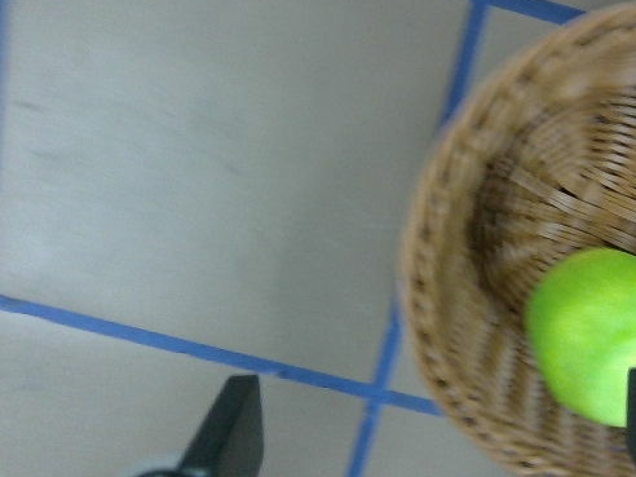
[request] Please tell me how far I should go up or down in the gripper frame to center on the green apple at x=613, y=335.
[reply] down by 3 cm
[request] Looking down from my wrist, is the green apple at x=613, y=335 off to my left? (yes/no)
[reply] no
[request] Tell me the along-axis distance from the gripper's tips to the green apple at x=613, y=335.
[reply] 11 cm
